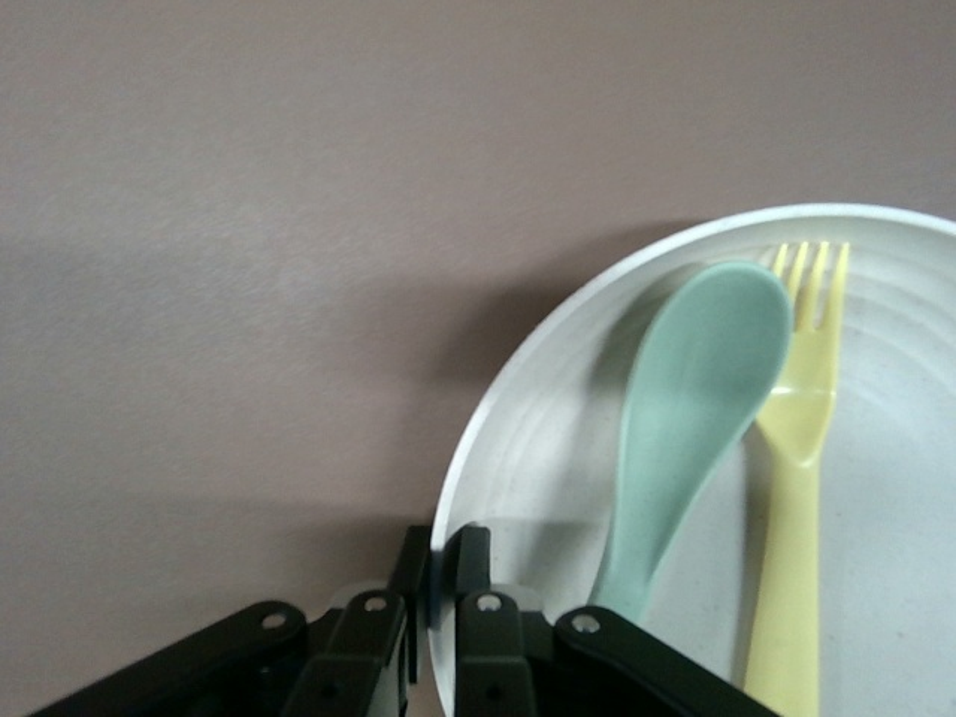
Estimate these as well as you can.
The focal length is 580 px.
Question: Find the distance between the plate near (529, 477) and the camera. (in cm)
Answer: 16 centimeters

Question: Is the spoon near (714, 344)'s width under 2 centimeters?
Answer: nope

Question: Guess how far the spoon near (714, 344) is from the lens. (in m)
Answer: 0.15 meters

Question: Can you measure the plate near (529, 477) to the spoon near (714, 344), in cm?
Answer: 6 centimeters

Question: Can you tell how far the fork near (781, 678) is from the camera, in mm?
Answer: 168 millimeters

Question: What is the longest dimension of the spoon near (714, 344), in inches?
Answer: 3 inches

